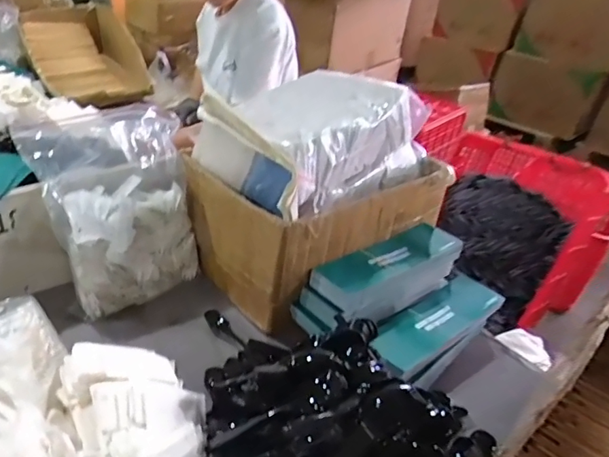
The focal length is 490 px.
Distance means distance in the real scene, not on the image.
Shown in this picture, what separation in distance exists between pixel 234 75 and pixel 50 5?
3.623 ft

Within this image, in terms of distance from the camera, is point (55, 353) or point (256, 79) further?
point (256, 79)

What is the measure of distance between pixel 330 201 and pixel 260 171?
122 mm

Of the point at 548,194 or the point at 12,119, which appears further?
the point at 548,194

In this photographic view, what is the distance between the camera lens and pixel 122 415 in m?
0.492

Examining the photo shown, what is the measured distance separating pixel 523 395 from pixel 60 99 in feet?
4.766

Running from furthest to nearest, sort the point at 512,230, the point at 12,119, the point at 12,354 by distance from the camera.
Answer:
the point at 512,230, the point at 12,119, the point at 12,354

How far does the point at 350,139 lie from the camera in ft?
2.563

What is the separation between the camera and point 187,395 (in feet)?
1.884

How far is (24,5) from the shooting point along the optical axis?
1.809m

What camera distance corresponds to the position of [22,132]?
72.1 centimetres

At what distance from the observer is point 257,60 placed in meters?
1.303

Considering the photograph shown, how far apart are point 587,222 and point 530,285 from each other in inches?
11.10

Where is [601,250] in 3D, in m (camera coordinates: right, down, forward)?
(0.972, 0.083, 1.867)

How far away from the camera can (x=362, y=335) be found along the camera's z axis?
0.590 meters

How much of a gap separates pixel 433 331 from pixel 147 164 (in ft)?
1.789

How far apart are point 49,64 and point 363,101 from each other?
1.315m

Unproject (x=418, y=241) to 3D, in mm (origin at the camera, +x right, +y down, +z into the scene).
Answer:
(186, 24, 893)

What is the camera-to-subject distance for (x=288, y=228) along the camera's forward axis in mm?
702

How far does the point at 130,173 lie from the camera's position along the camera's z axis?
31.52 inches

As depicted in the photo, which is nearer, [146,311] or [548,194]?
[146,311]

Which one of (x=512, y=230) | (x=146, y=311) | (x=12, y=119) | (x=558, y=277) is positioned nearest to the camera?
(x=146, y=311)

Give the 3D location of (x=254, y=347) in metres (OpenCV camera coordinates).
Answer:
(-0.077, 0.177, 0.716)
